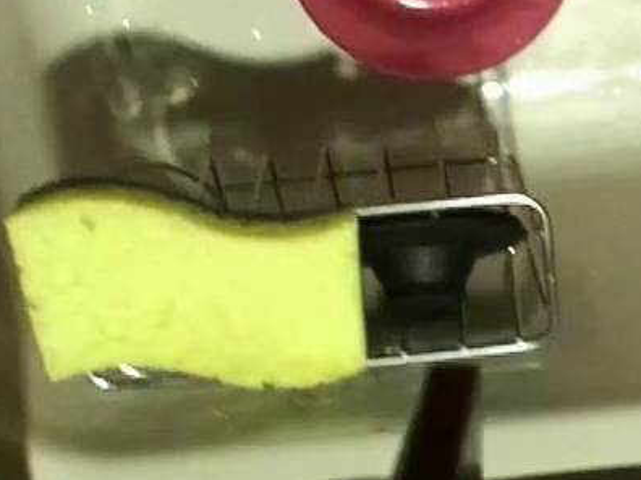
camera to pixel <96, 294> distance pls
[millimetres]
~423 millimetres.

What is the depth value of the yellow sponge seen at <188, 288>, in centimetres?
~42.4 centimetres.

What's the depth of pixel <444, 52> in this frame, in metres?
~0.505 metres.

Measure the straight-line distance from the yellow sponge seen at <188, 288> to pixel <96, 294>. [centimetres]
~3.0 centimetres.

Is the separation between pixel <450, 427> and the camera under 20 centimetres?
Yep.

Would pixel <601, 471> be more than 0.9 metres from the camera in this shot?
Nope.

